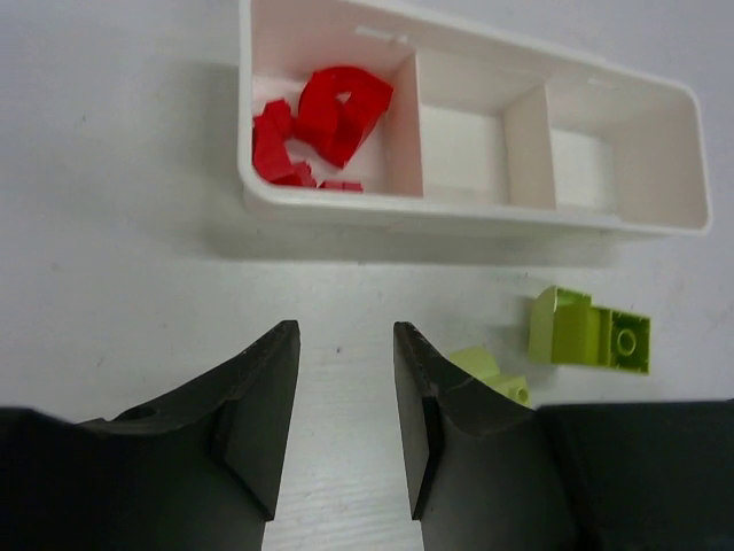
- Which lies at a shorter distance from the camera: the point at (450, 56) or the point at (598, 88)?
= point at (450, 56)
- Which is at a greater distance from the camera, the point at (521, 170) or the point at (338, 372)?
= point at (521, 170)
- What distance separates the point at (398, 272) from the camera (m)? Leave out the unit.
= 0.255
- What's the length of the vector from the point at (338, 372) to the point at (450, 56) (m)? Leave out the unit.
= 0.174
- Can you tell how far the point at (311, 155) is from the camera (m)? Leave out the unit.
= 0.236
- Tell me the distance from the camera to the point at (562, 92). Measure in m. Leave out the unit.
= 0.270
